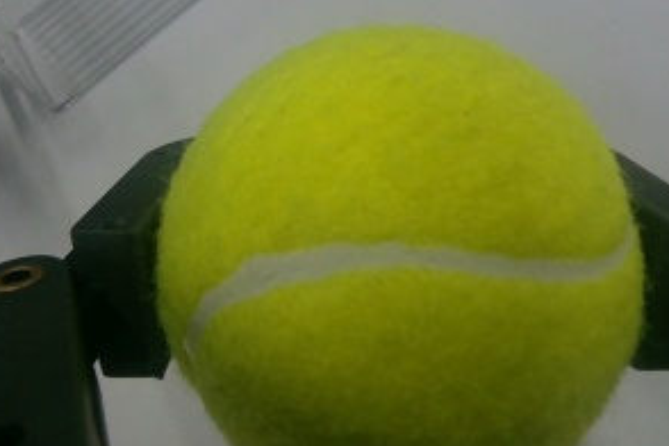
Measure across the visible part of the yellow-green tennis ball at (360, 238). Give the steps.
Physical size ≈ 6.7 cm
Edge pixels: (160, 238), (638, 238)
Size in pixels = 638 - 160 = 478 px
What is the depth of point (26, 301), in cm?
6.5
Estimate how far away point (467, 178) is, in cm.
5.7
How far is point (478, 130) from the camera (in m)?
0.06
